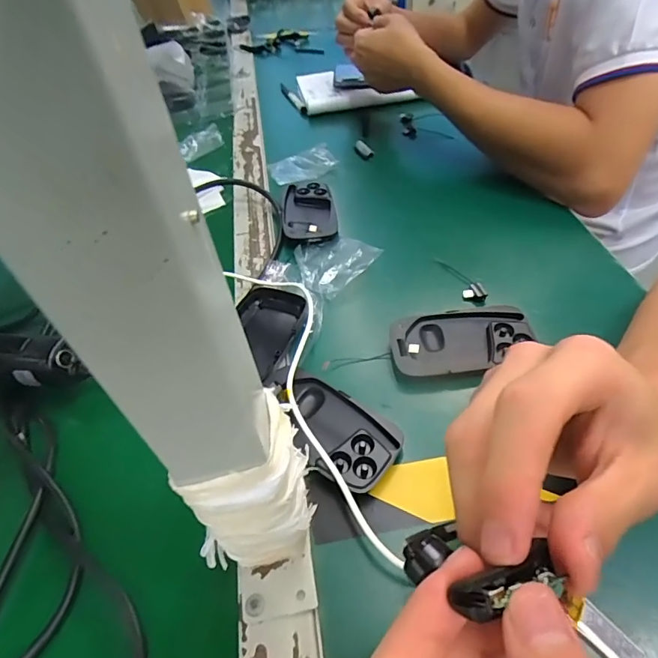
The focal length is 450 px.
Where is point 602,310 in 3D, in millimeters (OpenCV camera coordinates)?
(234, -16, 385)

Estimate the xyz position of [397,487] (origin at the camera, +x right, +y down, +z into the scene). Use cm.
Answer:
(4.2, 9.8, 27.7)

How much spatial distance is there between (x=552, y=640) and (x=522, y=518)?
28 millimetres

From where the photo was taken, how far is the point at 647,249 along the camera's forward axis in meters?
0.671

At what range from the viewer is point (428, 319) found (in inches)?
13.97

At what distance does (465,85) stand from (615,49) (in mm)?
131

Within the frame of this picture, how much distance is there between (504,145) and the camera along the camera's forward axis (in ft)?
1.520

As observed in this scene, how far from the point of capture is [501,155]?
1.562ft

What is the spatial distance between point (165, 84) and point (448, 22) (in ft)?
1.610

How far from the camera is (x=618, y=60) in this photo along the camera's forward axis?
395 millimetres

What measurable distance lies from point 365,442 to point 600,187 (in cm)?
34.5

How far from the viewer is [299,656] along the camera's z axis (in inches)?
8.81

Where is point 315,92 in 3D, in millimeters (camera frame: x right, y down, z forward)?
(-20, -366, 696)

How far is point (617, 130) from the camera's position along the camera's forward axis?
408 mm

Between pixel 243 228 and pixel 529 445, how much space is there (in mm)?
410

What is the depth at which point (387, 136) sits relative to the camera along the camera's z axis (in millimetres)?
606

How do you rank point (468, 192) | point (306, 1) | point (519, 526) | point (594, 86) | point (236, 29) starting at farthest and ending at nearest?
1. point (306, 1)
2. point (236, 29)
3. point (468, 192)
4. point (594, 86)
5. point (519, 526)

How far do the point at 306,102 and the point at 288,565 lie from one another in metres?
0.637

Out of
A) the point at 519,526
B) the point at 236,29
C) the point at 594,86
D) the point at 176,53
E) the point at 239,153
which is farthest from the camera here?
the point at 236,29

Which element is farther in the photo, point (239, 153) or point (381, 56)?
point (239, 153)

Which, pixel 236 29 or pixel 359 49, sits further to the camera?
pixel 236 29

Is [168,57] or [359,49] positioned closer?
[359,49]

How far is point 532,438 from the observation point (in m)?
0.131
